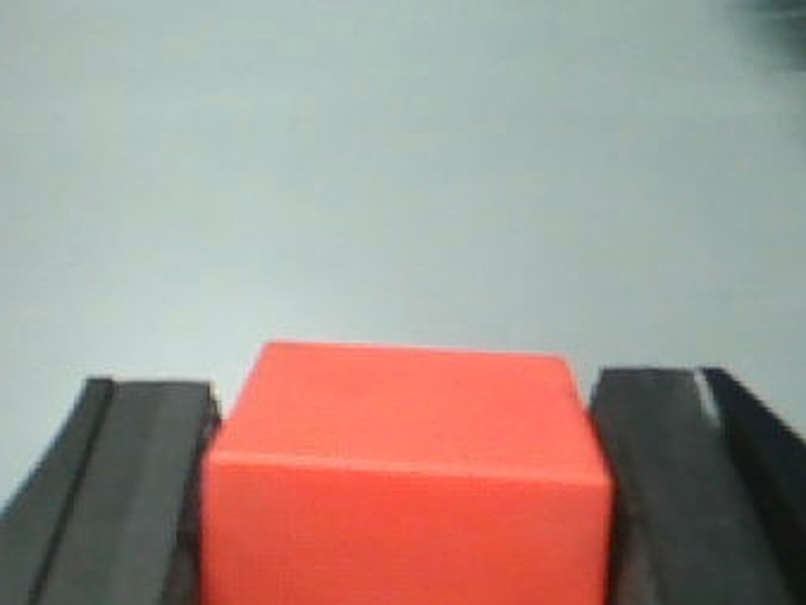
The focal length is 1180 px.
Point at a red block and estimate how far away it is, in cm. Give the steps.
Pixel: (404, 503)
Edge pixels: (203, 542), (606, 546)
Apparent size = sqrt((606 - 203)**2 + (546 - 542)**2) = 403 px
Actual size ~ 3.5 cm
Distance from the camera = focal length * actual size / apparent size = 1180 * 3.5 / 403 = 10.2 cm
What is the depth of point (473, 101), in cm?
167.3
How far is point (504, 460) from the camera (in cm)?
10.5
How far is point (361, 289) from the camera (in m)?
1.409
